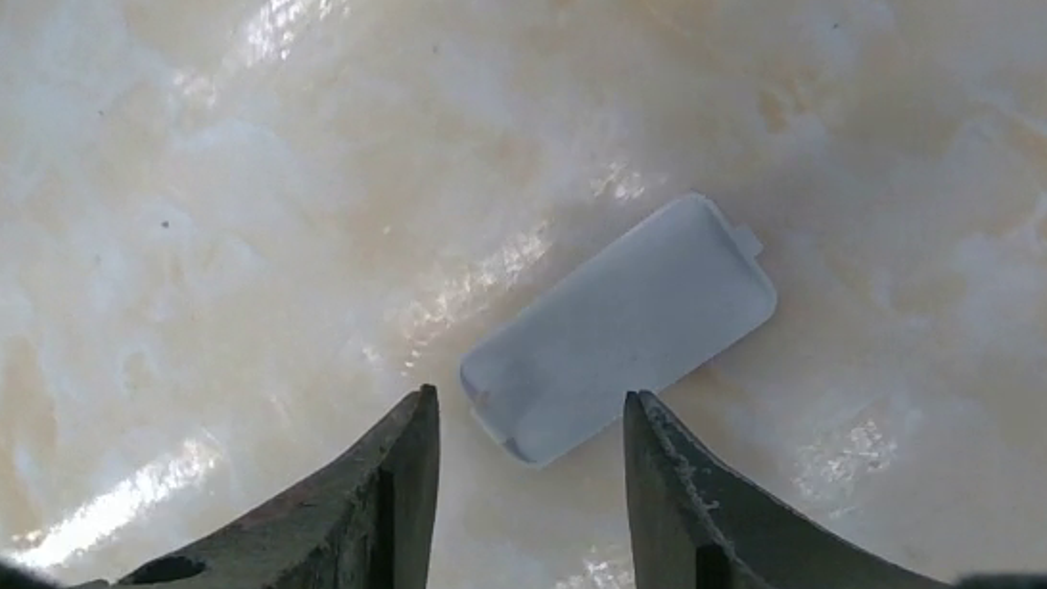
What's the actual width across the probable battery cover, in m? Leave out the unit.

0.027

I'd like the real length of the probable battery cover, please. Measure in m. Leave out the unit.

0.063

